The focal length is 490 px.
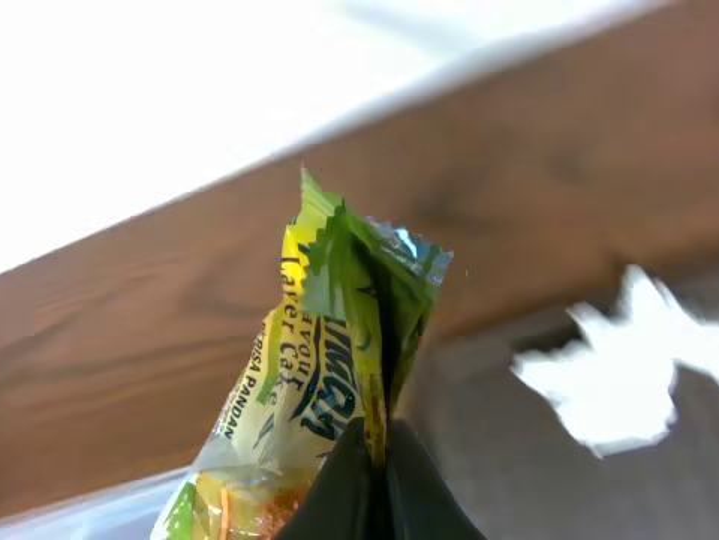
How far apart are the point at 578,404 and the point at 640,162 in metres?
0.16

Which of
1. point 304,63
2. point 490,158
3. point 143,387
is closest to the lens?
point 304,63

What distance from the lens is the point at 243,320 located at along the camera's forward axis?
0.38m

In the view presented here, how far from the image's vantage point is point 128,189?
40.9cm

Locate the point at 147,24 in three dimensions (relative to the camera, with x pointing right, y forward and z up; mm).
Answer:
(-122, 283, 142)

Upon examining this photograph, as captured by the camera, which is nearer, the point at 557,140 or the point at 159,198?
the point at 557,140

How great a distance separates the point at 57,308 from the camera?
0.45 metres

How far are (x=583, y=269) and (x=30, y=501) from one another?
1.488 ft

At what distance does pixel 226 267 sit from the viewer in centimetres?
39.7

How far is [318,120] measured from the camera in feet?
1.24

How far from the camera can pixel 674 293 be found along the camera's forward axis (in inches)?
11.07

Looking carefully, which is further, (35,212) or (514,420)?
(35,212)

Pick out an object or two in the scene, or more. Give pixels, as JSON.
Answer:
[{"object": "snack wrapper", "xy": [327, 360]}]

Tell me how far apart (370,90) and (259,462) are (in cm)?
31.8

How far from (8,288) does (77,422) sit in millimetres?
169

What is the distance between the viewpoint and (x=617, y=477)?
26.5 centimetres

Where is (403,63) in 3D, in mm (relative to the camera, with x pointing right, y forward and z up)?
(32, 345, 147)

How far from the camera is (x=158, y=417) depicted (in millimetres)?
376
